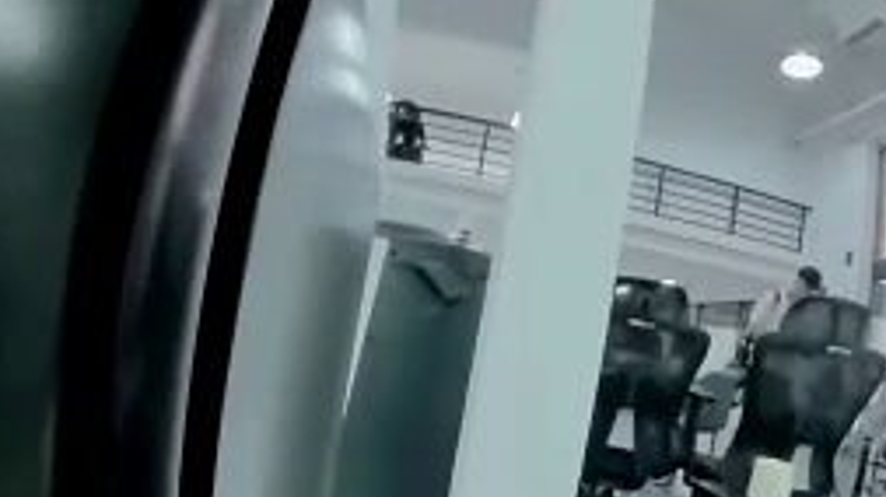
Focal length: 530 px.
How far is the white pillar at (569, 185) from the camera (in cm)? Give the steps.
Real size ≈ 21.4 cm
Edge pixels: (512, 175), (625, 195)
Size in the image = √((625 - 512)² + (195 - 175)²) = 115 px
Depth = focal length × real size / size in the image = 530 × 21.4 / 115 = 98.6 cm
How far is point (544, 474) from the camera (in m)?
0.961
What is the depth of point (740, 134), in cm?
699.1
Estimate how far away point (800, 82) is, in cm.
597.1
